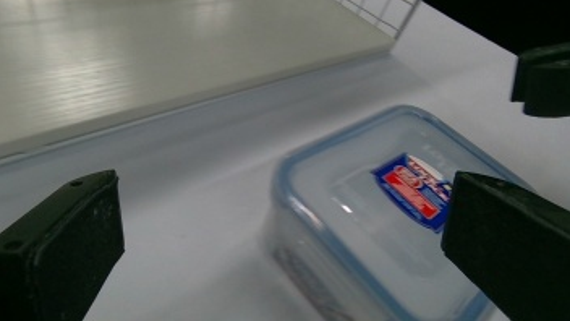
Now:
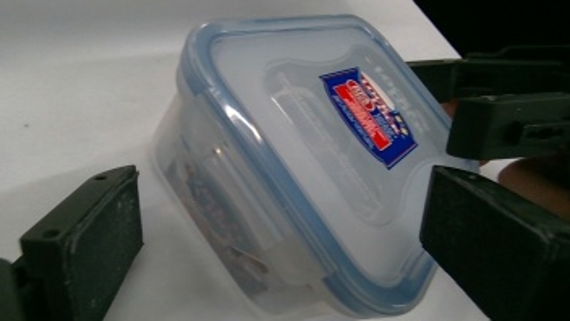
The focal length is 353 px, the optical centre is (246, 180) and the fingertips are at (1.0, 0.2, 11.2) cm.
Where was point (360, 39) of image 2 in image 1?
[409, 124]
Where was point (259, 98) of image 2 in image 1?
[324, 200]
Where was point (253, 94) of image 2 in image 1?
[320, 199]
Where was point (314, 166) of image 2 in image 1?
[369, 241]
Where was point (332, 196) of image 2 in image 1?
[385, 262]
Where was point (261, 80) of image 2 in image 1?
[325, 186]
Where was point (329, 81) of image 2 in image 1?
[379, 173]
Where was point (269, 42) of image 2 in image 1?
[333, 159]
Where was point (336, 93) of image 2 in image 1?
[385, 181]
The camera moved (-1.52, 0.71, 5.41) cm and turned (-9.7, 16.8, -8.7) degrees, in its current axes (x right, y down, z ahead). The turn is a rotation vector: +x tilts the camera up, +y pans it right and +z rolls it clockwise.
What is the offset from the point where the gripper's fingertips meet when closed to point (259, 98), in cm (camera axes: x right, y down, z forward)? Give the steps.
Match in image 1: (324, 200)
Lens distortion: small
Corrected for the turn = (324, 200) rotated by (9.7, -16.8, 8.7) degrees = (220, 144)
Disparity in y = 144 - 98 = 46 px
Pixels from centre = 144 - 180 = -36 px
Depth = (focal length · move down - pixels from centre · move ahead) / disparity = (353 · 0.71 - (-36) · 5.41) / 46 = (250.63 - (-194.76)) / 46 = 445.39 / 46 = 9.7 cm
Right of the camera = (x - centre x) · depth / focal length = (259 - 246) · 9.7 / 353 = 0.4 cm
Down from the camera = (y - centre y) · depth / focal length = (98 - 180) · 9.7 / 353 = -2.3 cm
Offset = (right, down, depth) - fingertips = (0.4, -2.3, 9.7) - (1.0, 0.2, 11.2) = (-0.6, -2.5, -1.5) cm
Between the fingers? no
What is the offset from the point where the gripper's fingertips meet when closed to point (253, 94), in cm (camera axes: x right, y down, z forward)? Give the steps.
Match in image 1: (320, 199)
Lens distortion: small
Corrected for the turn = (320, 199) rotated by (9.7, -16.8, 8.7) degrees = (216, 142)
Disparity in y = 142 - 94 = 48 px
Pixels from centre = 142 - 180 = -38 px
Depth = (focal length · move down - pixels from centre · move ahead) / disparity = (353 · 0.71 - (-38) · 5.41) / 48 = (250.63 - (-205.58)) / 48 = 456.21 / 48 = 9.5 cm
Right of the camera = (x - centre x) · depth / focal length = (253 - 246) · 9.5 / 353 = 0.2 cm
Down from the camera = (y - centre y) · depth / focal length = (94 - 180) · 9.5 / 353 = -2.3 cm
Offset = (right, down, depth) - fingertips = (0.2, -2.3, 9.5) - (1.0, 0.2, 11.2) = (-0.8, -2.5, -1.7) cm
Between the fingers? no
